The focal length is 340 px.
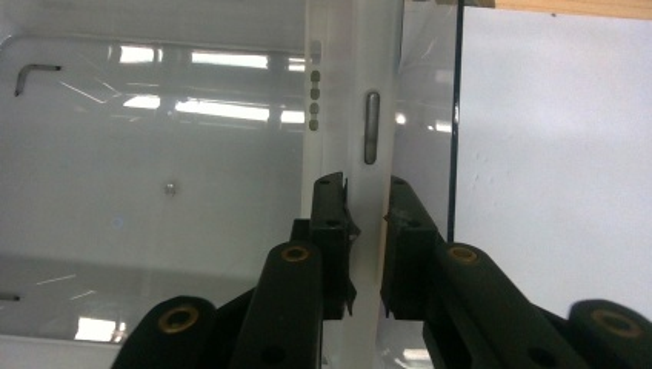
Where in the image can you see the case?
(349, 116)

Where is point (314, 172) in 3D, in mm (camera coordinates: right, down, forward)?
(-6, -6, 178)

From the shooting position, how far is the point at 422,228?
7.4cm

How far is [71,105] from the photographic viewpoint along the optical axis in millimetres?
185

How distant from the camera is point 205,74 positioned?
18.5cm

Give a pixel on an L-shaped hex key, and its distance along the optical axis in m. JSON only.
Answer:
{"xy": [23, 73], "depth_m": 0.187}

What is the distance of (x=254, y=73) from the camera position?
185 millimetres

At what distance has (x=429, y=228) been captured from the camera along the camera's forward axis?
7.4cm

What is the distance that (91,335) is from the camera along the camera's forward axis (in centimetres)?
17.2

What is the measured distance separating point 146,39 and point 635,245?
0.940 ft

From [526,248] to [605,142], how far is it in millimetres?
72

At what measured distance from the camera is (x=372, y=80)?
0.072 meters

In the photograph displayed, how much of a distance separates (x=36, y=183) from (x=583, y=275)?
29.5cm

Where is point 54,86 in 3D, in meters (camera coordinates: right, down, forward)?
(-0.152, -0.054, 0.186)

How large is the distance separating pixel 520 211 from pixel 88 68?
25.0cm

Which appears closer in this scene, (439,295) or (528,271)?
(439,295)

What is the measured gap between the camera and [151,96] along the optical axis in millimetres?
185

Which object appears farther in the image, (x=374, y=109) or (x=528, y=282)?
(x=528, y=282)
